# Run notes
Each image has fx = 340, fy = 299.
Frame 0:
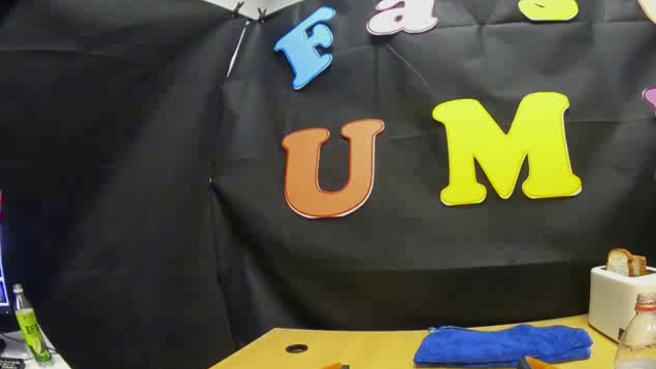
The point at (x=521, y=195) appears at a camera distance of 0.653 m.
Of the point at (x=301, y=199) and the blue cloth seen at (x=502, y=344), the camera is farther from the point at (x=301, y=199).
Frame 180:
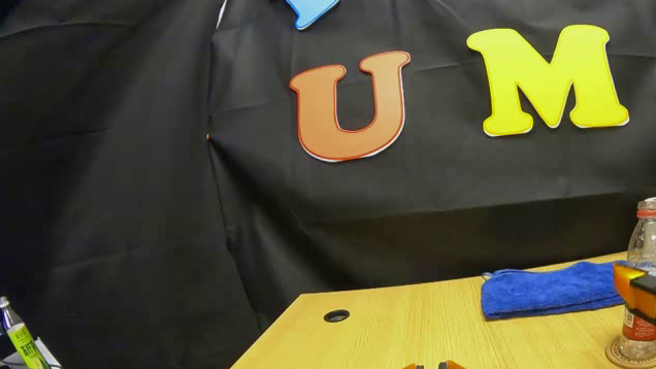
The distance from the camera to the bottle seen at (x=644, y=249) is 0.217 m.
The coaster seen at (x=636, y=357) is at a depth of 0.205 m.
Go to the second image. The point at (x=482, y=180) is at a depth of 0.637 m.
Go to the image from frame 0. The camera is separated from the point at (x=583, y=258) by 0.554 m.
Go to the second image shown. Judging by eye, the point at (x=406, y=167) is 0.710 m from the camera.
